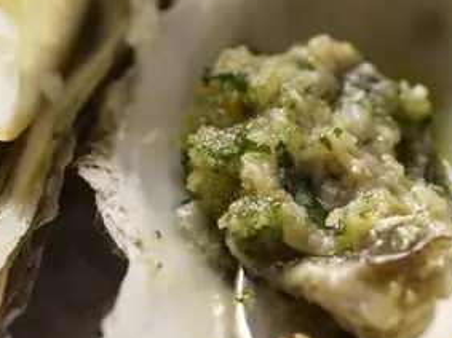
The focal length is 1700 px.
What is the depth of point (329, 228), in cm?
18.9
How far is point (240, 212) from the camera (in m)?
0.19
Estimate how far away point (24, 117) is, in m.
0.20
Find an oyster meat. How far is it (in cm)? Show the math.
Position in the image: (326, 184)
Opposite edges: (221, 56), (432, 314)
Size in the image = √((432 − 221)² + (314 − 56)²) = 333 px
True size ≈ 3.8 cm
Distance = focal length × true size / size in the image = 1700 × 3.8 / 333 = 19.4 cm
